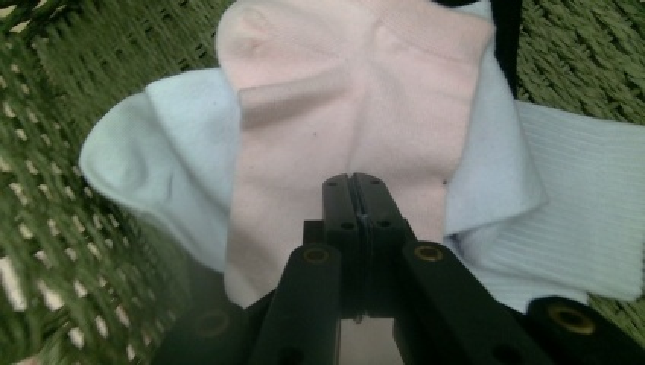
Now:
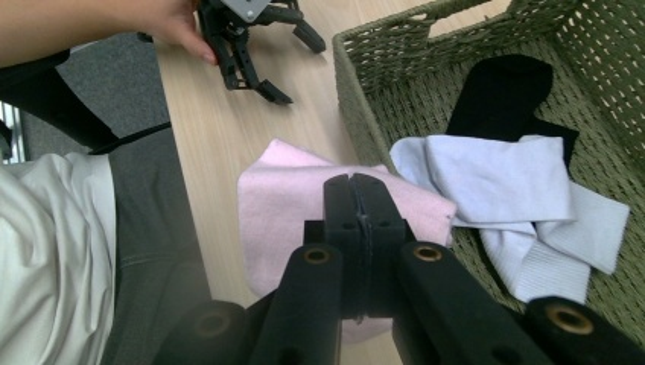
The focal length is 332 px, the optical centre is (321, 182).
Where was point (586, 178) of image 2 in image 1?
[556, 84]
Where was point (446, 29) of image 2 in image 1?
out of view
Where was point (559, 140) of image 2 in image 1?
[480, 9]
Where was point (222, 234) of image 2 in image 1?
out of view
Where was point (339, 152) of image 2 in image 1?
hidden
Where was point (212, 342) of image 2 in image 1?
on the gripper
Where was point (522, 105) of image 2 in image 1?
out of view
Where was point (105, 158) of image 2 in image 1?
out of view
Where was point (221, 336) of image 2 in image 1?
on the gripper
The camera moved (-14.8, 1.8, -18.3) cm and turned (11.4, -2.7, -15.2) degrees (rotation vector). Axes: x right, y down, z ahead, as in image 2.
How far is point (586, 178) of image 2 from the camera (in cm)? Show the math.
In image 1: (556, 84)
Lens distortion: small
With the camera's turn undone = (556, 84) rotated by (-11.4, 2.7, 15.2) degrees = (584, 217)
Parallax in y = 217 - 178 = 39 px
Pixels from centre = 217 - 182 = 35 px
Depth = (focal length * move down - pixels from centre * move ahead) / parallax = (332 * 1.8 - 35 * (-18.3)) / 39 = (597.6 - (-640.5)) / 39 = 1238.1 / 39 = 31.7 cm
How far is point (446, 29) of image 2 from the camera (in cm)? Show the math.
In image 1: out of view, so can't triangulate
Estimated depth ~ 39.3 cm
